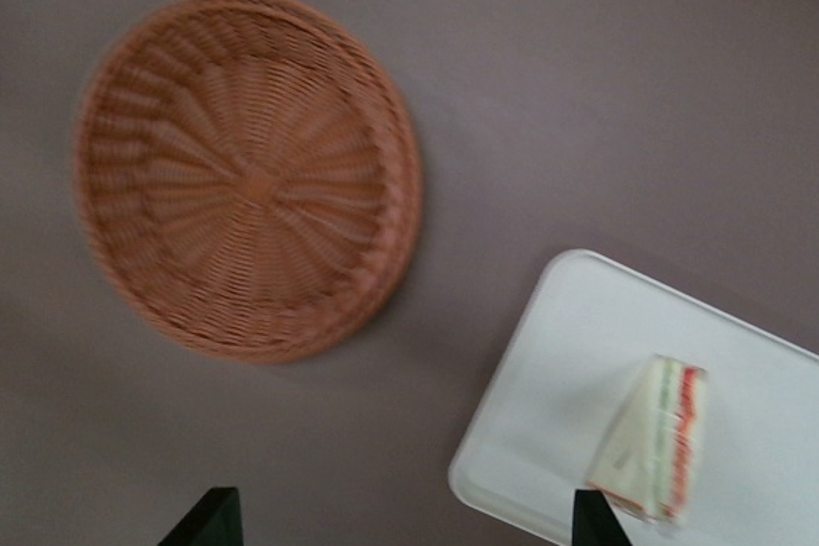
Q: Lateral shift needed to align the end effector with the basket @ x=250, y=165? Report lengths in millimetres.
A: From here, 163 mm to the left.
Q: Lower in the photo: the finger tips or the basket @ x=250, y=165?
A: In the photo, the finger tips appear lower than the basket @ x=250, y=165.
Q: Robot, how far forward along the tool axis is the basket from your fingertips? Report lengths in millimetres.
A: 355 mm.
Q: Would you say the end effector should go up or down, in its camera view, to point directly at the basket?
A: Up from the camera's view.
